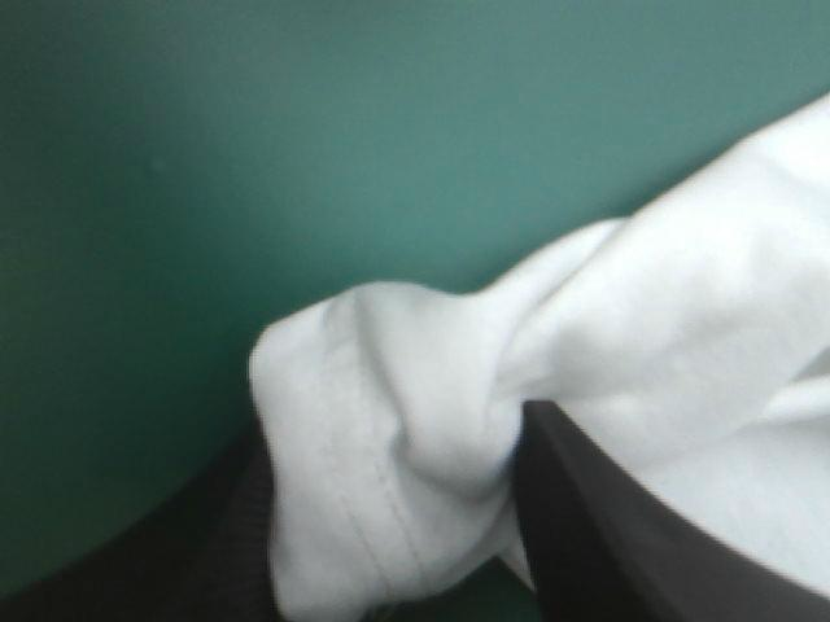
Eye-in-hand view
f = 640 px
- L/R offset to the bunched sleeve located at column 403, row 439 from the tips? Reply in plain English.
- 0.1 inches to the left.
